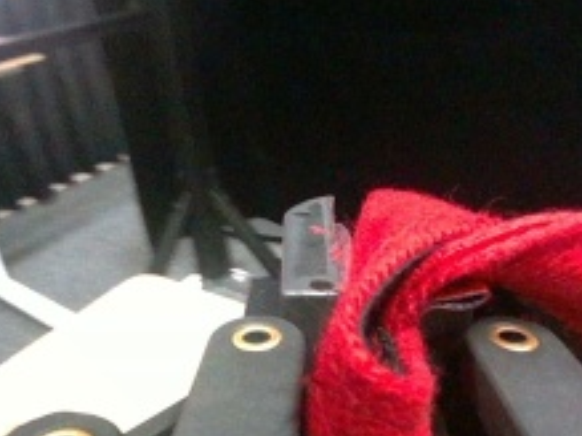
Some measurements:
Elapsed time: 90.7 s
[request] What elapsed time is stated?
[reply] 90.7 seconds
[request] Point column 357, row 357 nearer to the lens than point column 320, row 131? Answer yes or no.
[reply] Yes.
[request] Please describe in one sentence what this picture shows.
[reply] A blurry close-up shows folded red fabric between dark grey gripper fingers with brass-coloured eyelets, with a clear plastic piece, a white surface and a black stand behind it.
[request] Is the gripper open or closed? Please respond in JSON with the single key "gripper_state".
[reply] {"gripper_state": "open"}
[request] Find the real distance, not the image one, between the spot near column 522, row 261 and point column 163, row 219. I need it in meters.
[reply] 1.640 m.
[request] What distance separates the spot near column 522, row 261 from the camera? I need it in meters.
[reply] 0.078 m.
